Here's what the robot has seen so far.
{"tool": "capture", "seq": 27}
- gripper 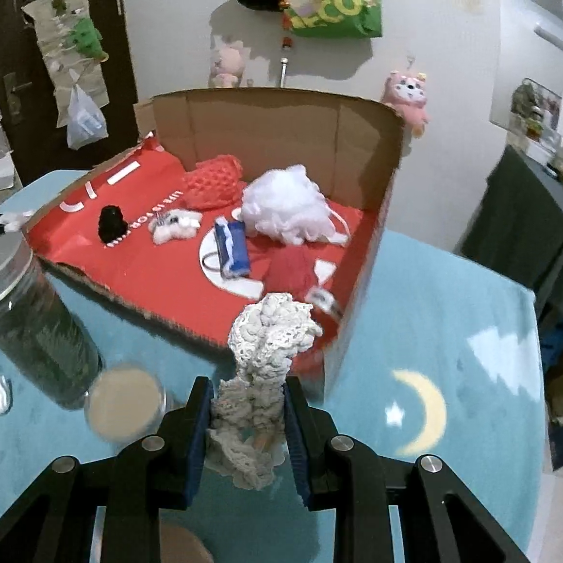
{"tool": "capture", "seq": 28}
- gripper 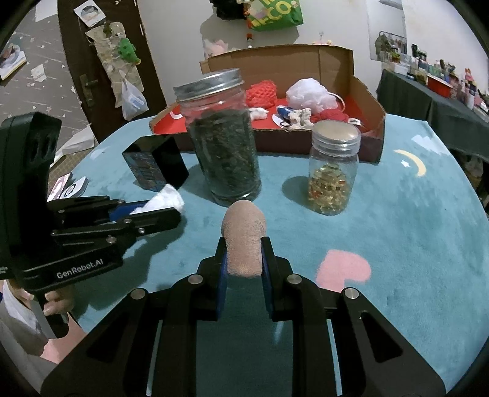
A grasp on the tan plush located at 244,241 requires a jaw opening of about twenty-two millimetres.
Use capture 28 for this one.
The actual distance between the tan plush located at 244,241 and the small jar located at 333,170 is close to eighty-eight millimetres.
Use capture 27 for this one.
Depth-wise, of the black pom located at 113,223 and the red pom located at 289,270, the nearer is the red pom.
